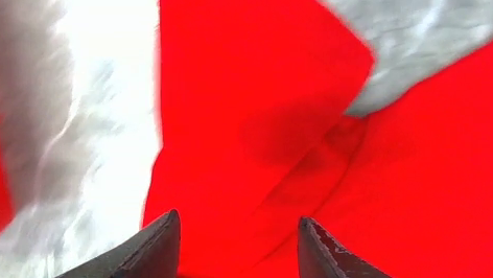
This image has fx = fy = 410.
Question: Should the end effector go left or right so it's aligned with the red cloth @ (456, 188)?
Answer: right

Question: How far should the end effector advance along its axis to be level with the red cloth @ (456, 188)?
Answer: 55 mm

